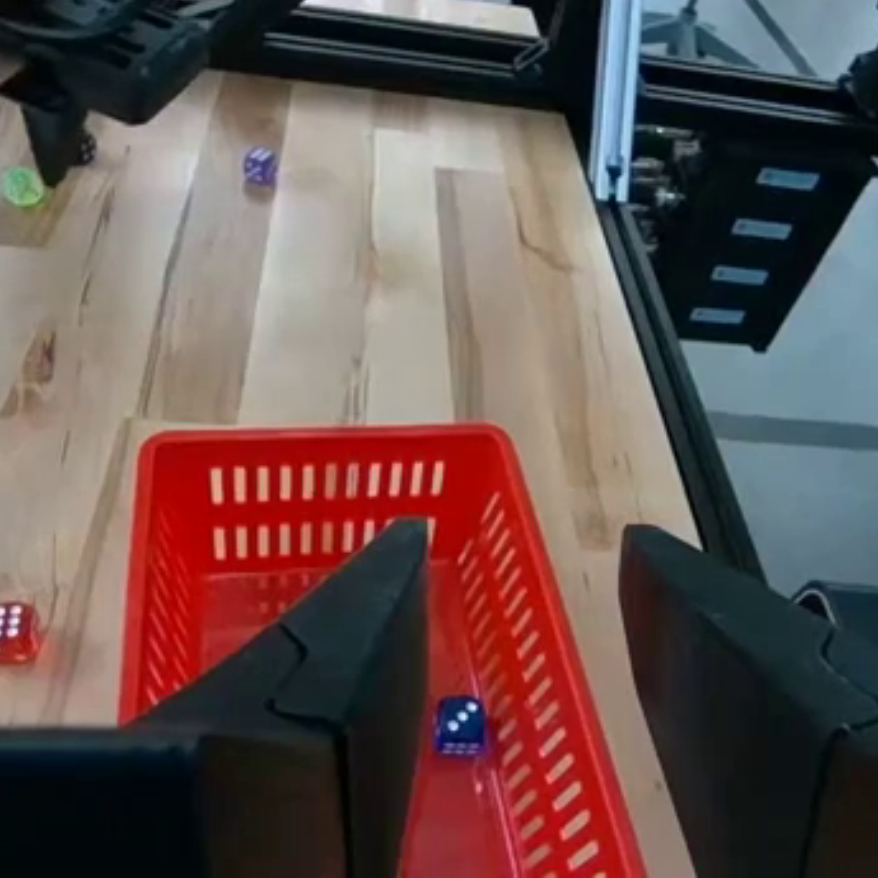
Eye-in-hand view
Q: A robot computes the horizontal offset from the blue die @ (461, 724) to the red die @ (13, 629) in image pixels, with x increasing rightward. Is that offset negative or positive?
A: Negative.
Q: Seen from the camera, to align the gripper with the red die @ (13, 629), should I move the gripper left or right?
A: Left.
